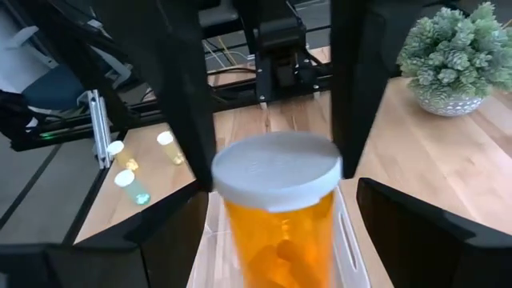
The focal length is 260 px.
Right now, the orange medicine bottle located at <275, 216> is 3.6 cm from the gripper tips.
